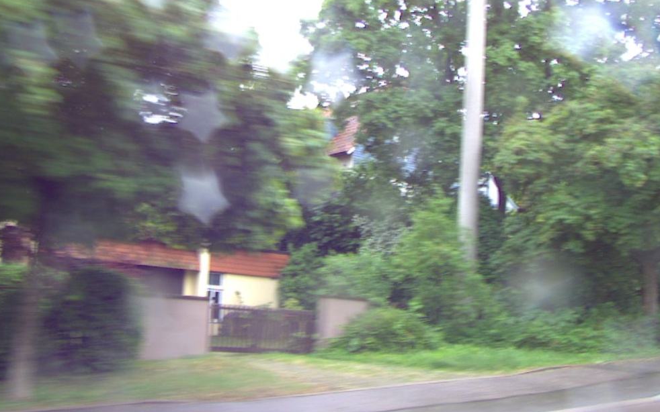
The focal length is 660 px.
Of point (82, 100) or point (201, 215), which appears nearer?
point (82, 100)

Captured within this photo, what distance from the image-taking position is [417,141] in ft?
65.1

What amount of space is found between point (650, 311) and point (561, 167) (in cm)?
333

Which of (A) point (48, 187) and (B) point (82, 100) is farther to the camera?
(A) point (48, 187)

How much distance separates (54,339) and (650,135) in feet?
34.3

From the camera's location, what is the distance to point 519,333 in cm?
1362

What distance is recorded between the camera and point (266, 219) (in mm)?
9734

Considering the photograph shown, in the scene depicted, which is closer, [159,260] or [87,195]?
[87,195]

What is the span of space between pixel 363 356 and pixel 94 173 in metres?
7.38

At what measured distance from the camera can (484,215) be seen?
19270 mm

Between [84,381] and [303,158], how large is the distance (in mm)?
3674

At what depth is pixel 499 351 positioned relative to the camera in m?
11.4

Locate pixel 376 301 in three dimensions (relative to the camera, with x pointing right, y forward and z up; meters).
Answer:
(0.96, 14.58, -2.01)

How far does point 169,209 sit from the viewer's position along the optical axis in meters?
10.1

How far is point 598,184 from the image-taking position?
14346 mm

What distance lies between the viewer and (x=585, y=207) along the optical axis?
13777 millimetres

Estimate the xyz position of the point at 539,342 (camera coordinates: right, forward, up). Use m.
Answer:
(3.99, 13.46, -2.57)

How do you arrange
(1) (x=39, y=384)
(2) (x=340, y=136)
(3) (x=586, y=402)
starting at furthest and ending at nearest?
1. (2) (x=340, y=136)
2. (3) (x=586, y=402)
3. (1) (x=39, y=384)

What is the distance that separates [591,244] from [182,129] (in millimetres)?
10474

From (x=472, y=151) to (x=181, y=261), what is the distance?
10152 mm

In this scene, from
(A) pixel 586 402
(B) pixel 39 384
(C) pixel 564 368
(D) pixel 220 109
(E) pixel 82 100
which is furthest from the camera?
(C) pixel 564 368

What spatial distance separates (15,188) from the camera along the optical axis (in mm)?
6208

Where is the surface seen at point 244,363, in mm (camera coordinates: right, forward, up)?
(-1334, 10163, -2372)
